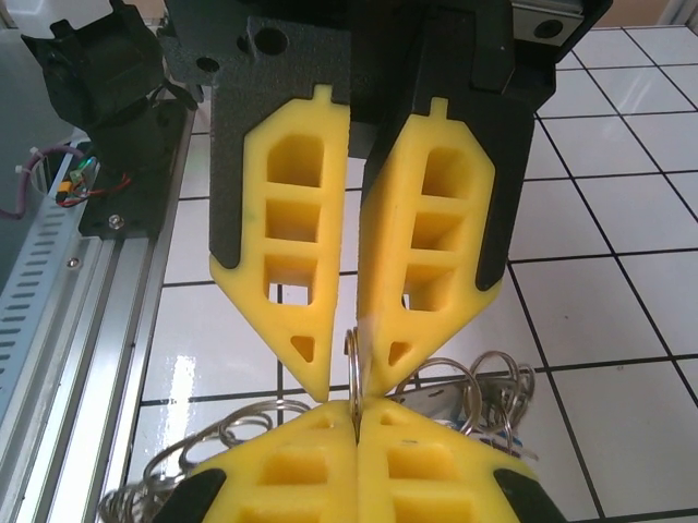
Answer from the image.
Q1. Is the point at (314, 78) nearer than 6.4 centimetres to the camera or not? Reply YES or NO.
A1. NO

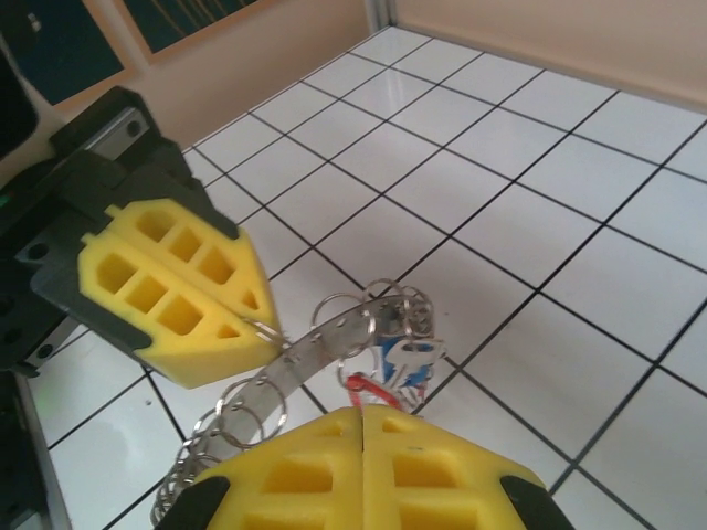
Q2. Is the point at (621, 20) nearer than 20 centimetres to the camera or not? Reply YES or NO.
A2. NO

